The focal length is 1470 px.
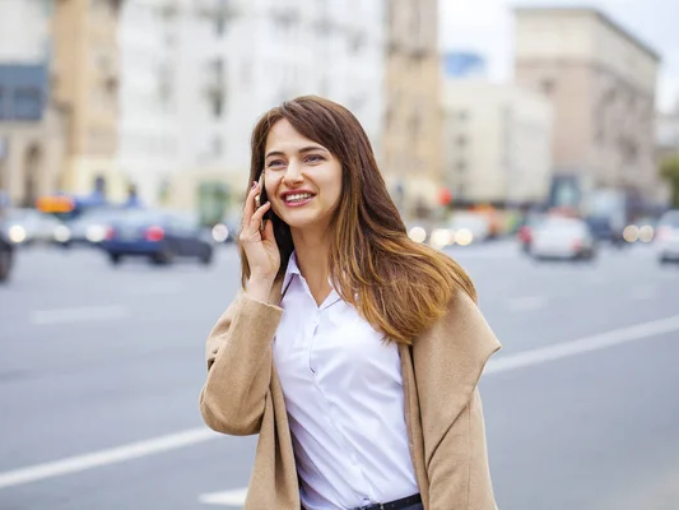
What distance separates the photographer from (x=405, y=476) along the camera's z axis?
10.2 feet

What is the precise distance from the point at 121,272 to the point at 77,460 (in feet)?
75.7

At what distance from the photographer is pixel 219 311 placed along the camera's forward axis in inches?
790

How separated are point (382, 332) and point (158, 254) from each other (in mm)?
31773

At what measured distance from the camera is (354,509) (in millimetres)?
3079

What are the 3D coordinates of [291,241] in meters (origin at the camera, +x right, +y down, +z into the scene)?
(-0.11, -0.03, 3.38)

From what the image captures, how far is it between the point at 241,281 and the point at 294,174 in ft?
1.00

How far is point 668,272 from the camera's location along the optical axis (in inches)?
1614

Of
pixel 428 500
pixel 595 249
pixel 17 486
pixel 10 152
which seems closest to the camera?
pixel 428 500

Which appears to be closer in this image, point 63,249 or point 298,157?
point 298,157

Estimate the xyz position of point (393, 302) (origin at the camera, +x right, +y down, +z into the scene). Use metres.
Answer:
(0.11, 0.10, 3.07)

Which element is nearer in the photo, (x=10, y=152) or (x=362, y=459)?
(x=362, y=459)

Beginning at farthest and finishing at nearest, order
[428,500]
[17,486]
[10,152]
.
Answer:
[10,152]
[17,486]
[428,500]

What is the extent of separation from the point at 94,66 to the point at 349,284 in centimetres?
7734

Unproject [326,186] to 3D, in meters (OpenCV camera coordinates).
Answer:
(-0.03, -0.15, 3.20)

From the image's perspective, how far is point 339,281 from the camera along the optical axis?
10.3ft

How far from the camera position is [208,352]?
3.28 m

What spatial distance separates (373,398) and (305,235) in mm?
416

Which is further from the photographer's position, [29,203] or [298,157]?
[29,203]

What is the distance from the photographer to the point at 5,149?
7245 cm

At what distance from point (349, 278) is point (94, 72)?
77233 millimetres

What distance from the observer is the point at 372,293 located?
3114 mm

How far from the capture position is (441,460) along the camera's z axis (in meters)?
3.01
